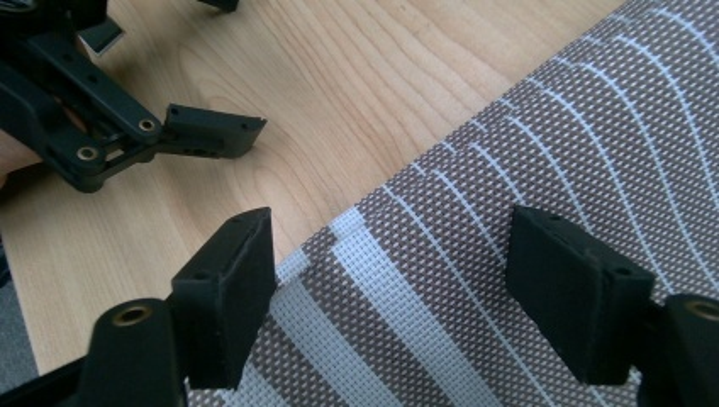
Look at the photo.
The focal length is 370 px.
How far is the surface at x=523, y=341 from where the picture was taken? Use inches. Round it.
Roughly 4 inches.
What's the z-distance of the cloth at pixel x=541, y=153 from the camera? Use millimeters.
I'd estimate 117 millimeters.
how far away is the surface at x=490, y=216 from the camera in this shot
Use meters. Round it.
It's 0.11 meters away.
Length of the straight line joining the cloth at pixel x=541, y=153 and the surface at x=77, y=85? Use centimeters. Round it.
Close to 16 centimeters.
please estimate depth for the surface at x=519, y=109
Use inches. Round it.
5 inches from the camera.
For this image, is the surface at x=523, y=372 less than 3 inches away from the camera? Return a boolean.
false
